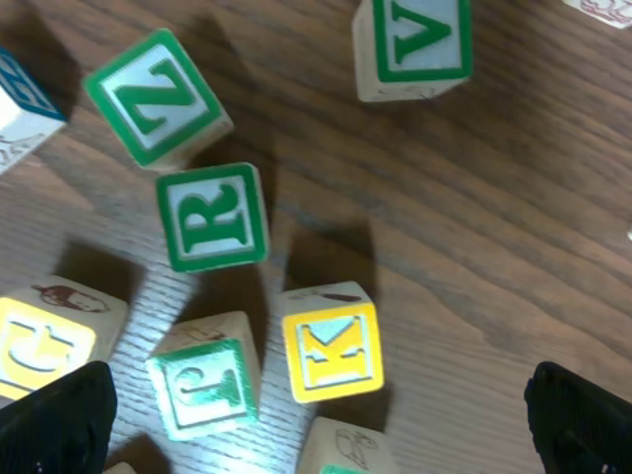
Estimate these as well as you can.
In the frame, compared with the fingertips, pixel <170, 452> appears lower.
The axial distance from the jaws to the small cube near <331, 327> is 39 millimetres.
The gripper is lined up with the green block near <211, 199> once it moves 31 millimetres left and 26 millimetres up.
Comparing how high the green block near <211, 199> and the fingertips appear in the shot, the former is higher.
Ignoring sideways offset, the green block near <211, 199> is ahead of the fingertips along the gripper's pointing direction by 48 millimetres.
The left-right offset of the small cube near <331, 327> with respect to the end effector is 5 millimetres right.
